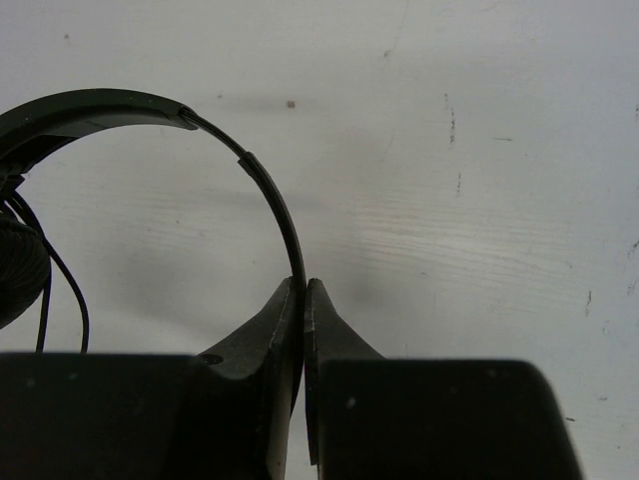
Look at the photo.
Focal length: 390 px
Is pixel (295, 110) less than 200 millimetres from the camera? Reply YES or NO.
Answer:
NO
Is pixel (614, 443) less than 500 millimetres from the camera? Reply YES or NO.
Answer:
YES
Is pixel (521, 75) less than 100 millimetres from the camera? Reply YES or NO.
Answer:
NO
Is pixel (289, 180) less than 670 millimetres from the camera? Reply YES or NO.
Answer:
YES
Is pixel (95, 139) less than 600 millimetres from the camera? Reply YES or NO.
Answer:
YES
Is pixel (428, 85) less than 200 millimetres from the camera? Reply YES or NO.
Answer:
NO
